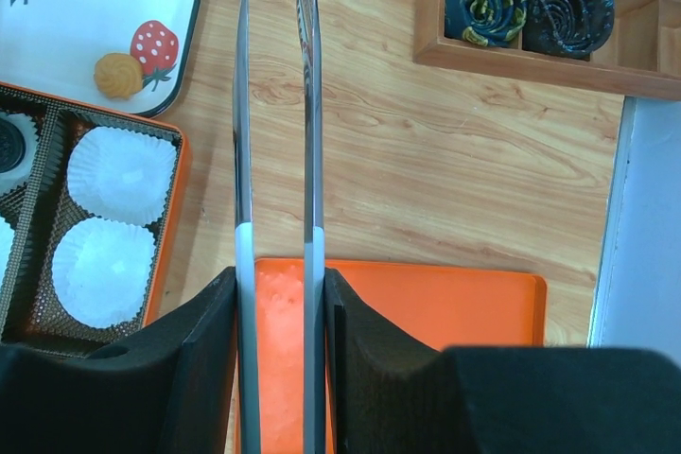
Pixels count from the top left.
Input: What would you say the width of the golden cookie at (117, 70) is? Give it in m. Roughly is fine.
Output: 0.04 m
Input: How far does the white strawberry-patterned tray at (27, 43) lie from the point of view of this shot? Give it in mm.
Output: 350 mm
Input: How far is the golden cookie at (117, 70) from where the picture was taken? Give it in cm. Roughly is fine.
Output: 36 cm
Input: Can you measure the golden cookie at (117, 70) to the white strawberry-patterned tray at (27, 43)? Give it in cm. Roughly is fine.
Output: 8 cm
